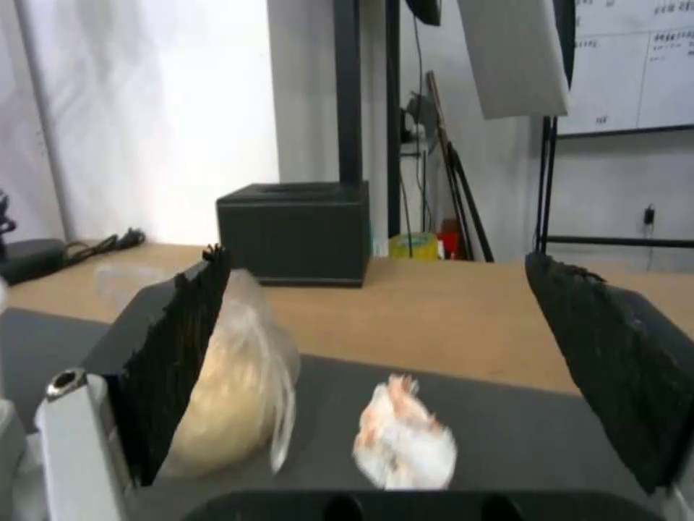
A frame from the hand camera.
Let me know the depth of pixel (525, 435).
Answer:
about 24.8cm
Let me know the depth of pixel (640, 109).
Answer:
about 204.6cm
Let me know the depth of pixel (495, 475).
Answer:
about 22.3cm
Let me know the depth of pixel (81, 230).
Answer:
about 79.6cm
